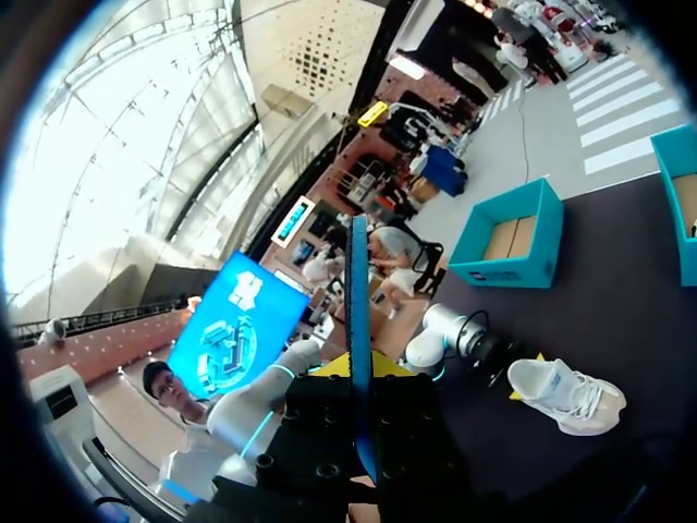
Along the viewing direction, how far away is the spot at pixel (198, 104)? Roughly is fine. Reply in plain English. The spot at pixel (198, 104) is at a depth of 3.0m.
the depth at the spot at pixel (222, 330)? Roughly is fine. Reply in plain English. The distance from the camera to the spot at pixel (222, 330) is 1.2m.
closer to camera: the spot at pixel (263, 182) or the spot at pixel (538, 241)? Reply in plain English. Of the spot at pixel (263, 182) and the spot at pixel (538, 241), the one in front from the camera's view is the spot at pixel (538, 241).
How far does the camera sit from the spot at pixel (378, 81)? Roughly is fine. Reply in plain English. The distance from the camera to the spot at pixel (378, 81) is 5.0m.
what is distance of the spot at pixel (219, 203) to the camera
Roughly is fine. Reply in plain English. Relative to the camera, the spot at pixel (219, 203) sits at a depth of 5.3m.
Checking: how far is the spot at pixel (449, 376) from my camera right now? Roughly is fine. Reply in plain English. Relative to the camera, the spot at pixel (449, 376) sits at a depth of 0.6m.
